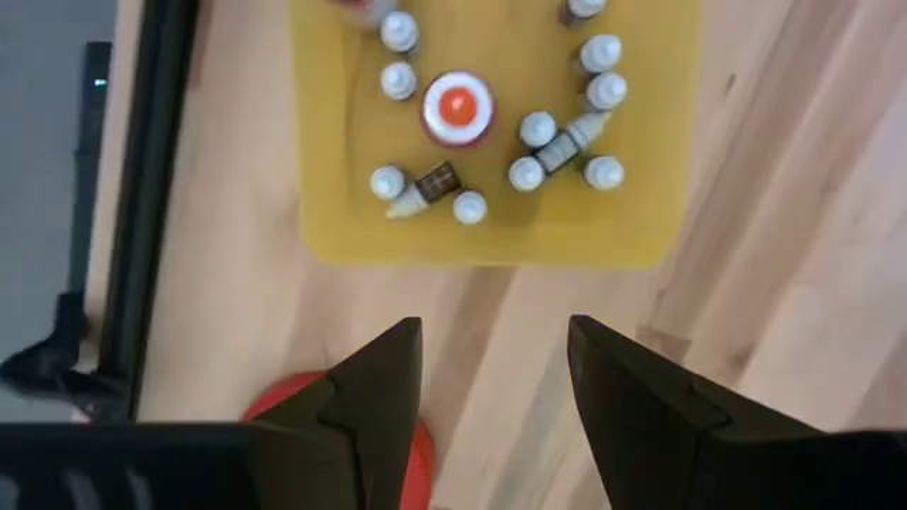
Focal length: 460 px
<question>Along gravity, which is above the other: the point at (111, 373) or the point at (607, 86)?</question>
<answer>It's the point at (607, 86).</answer>
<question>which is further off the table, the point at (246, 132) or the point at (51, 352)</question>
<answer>The point at (51, 352) is higher.</answer>
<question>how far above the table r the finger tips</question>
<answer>The drop is 18.5 cm.</answer>
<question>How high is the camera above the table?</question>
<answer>The camera is at 28.6 cm.</answer>
